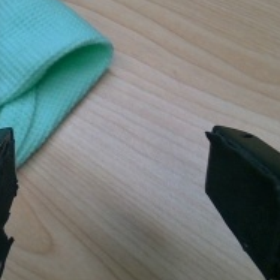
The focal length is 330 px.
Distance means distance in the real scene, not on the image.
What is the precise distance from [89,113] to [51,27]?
1.76 inches

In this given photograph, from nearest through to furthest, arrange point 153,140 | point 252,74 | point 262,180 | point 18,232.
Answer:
point 262,180 < point 18,232 < point 153,140 < point 252,74

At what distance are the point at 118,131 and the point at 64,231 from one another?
0.169 feet

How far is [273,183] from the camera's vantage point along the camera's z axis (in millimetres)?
75

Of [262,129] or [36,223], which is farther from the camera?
[262,129]

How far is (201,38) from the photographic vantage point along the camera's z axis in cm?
18.3

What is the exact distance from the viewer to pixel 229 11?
0.19 meters

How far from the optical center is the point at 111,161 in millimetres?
148

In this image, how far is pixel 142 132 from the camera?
156mm

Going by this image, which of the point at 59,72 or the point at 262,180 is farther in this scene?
the point at 59,72

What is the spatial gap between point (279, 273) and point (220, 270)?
0.207 feet

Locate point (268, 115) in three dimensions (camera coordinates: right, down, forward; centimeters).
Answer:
(6.0, -1.2, 16.8)

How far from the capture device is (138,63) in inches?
6.76

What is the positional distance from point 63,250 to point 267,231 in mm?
82

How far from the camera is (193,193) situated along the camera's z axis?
0.483 feet

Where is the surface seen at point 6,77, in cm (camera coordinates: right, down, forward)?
(-6.1, -2.9, 14.0)

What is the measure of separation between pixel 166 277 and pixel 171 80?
9.2cm

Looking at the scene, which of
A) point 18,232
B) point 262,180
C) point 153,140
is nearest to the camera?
point 262,180

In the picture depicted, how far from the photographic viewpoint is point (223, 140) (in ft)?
0.31

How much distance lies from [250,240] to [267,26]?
0.14 meters

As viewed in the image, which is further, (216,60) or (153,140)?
(216,60)

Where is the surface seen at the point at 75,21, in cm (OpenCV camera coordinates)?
(-3.1, -5.8, 15.3)

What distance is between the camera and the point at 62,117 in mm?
149
